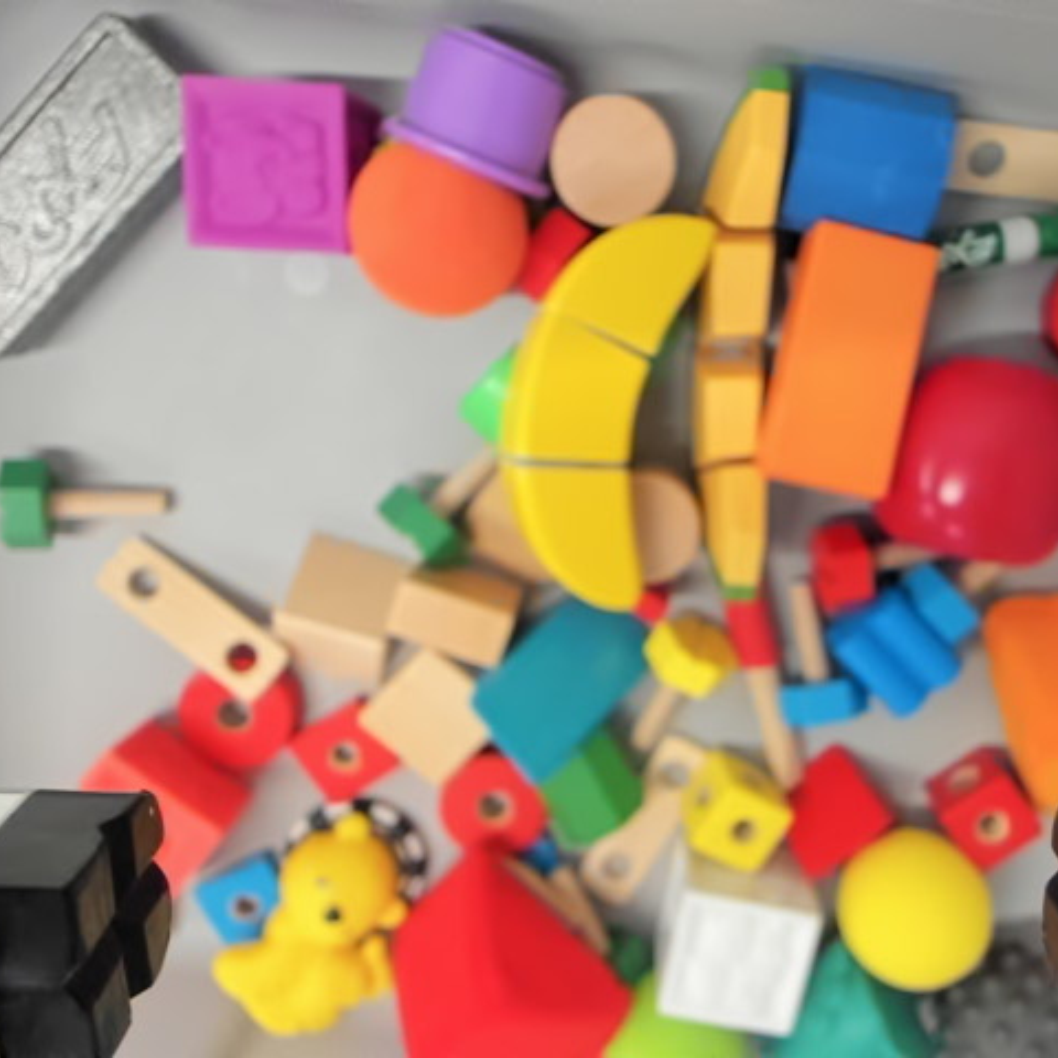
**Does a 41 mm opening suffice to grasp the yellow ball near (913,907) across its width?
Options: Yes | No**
No

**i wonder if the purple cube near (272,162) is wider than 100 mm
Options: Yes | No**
No

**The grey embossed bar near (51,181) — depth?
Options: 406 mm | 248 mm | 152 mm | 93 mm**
406 mm

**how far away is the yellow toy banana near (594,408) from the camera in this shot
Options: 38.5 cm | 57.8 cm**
38.5 cm

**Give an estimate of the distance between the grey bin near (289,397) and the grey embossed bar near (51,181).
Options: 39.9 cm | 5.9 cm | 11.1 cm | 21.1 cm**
11.1 cm

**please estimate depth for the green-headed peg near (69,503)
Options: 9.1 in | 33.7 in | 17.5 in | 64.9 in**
17.5 in

